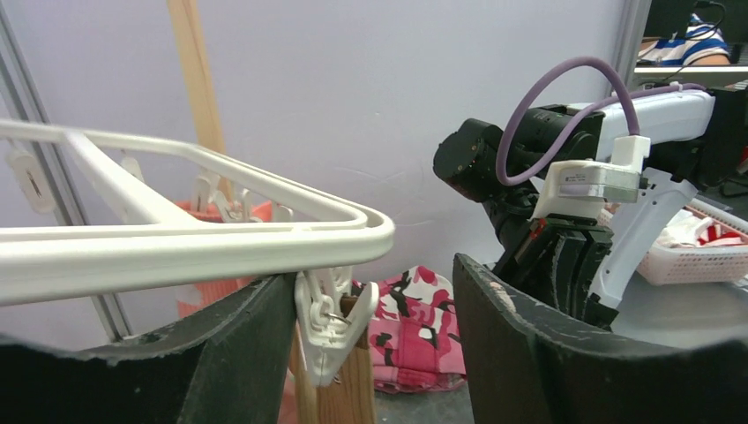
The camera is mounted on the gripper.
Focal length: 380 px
the depth at the white clip at 332,327? Roughly is fine. -> about 0.15 meters
does the gripper need to shift left to line up with the white clip at 332,327 -> yes
